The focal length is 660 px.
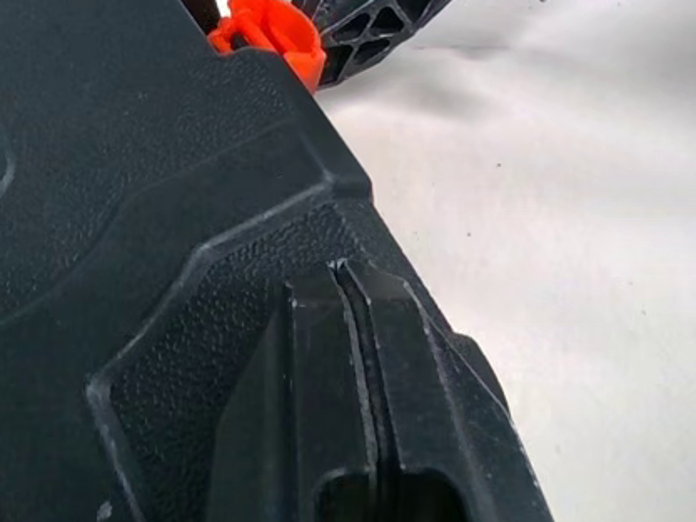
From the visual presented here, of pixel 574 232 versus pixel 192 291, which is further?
pixel 574 232

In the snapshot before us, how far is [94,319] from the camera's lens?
101 mm

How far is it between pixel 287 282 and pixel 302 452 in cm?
3.2

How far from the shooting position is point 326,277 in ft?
0.307

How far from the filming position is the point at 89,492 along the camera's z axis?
0.290 feet

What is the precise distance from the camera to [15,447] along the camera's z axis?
0.300 feet

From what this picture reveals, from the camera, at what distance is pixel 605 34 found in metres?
0.200

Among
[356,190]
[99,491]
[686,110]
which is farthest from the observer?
[686,110]

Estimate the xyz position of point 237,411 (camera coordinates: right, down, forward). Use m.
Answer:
(-0.012, 0.016, 0.069)

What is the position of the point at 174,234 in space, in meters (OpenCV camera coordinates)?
(-0.029, -0.004, 0.107)

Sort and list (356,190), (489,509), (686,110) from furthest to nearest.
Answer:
(686,110) > (356,190) > (489,509)

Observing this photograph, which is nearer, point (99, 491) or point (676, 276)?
point (99, 491)

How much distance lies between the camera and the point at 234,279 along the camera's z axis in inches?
4.09

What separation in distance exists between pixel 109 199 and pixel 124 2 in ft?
0.158

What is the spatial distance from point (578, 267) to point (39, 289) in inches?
4.80

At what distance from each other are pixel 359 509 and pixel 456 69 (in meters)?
0.151

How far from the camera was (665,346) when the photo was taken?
158mm

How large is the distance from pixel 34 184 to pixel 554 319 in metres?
0.116

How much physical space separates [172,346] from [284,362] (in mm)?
33

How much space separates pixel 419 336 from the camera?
74mm

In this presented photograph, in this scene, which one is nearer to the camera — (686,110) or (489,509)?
(489,509)

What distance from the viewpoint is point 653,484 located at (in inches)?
5.60

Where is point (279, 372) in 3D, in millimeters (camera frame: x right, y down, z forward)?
(-8, 12, 71)
